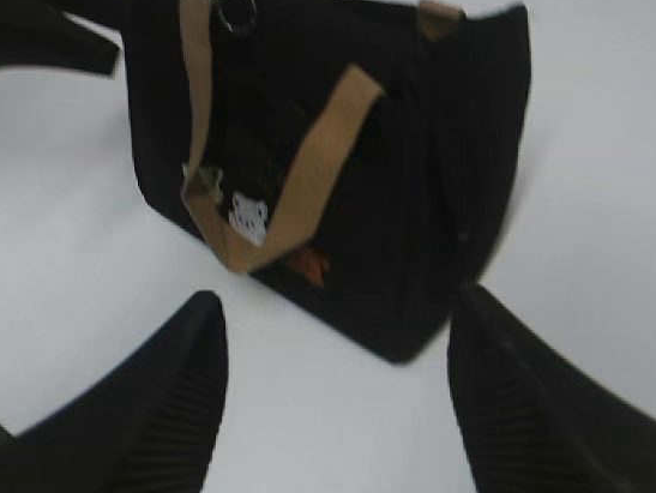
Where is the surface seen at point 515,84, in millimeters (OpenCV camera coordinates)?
(111, -96, 343)

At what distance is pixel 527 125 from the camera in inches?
20.21

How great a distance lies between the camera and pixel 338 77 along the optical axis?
1.006 feet

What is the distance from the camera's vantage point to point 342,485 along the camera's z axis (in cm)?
36.7

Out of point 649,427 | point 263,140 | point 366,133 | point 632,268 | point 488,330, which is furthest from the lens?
point 632,268

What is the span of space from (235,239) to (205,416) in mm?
311

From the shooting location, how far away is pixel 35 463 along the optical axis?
0.07 metres

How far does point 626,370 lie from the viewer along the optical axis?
0.38 metres

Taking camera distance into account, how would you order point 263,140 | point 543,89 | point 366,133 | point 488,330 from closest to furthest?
point 488,330 < point 366,133 < point 263,140 < point 543,89

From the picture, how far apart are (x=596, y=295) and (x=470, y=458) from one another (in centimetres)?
34.5

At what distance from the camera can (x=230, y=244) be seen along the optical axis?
0.41 metres

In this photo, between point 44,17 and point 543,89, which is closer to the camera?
point 44,17

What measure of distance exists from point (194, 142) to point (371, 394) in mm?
205

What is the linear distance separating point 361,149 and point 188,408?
237 mm

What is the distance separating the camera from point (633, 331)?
1.305 ft

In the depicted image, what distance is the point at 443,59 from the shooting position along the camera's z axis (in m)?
0.30

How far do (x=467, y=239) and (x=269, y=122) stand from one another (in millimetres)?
145

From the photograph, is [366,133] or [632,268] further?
[632,268]

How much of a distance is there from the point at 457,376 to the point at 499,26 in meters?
0.26

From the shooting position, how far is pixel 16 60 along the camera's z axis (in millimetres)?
364

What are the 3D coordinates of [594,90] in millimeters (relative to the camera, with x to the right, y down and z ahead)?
(244, -143, 528)

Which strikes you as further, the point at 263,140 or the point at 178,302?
the point at 178,302

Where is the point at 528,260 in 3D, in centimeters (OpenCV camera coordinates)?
(15.0, 1.1, 43.7)
